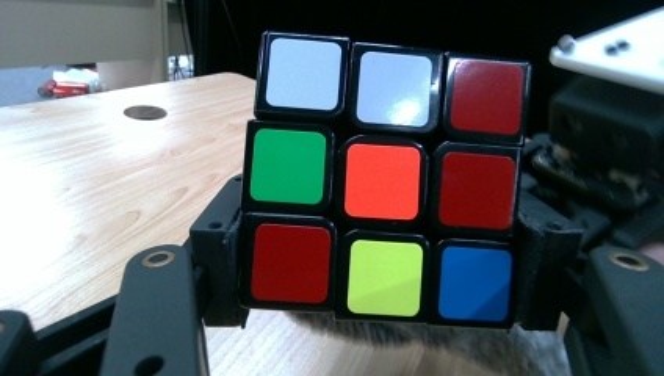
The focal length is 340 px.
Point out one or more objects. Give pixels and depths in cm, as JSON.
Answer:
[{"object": "cube", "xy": [384, 180], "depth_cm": 7.8}, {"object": "grey fluff", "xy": [376, 332], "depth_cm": 22.5}]

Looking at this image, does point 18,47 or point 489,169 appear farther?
point 18,47

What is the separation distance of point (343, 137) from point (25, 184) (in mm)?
317

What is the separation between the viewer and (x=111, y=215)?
0.870 feet

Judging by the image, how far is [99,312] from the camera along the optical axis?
0.07m

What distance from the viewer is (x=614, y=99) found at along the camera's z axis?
13.8cm

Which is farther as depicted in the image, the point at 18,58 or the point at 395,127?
the point at 18,58

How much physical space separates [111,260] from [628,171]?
295 millimetres

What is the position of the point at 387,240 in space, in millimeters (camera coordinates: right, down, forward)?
(13, 12, 78)

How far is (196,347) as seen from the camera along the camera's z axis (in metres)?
0.05

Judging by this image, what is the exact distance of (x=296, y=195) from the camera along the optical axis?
7.9 centimetres

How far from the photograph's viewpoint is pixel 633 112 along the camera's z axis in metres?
0.13

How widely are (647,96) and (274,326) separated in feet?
0.71

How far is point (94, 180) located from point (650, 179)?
14.89 inches

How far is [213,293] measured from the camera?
0.251 ft

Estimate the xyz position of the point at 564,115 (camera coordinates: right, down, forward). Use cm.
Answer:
(10.7, -3.3, 15.3)

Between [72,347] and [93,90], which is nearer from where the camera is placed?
[72,347]

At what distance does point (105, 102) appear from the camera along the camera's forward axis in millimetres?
431
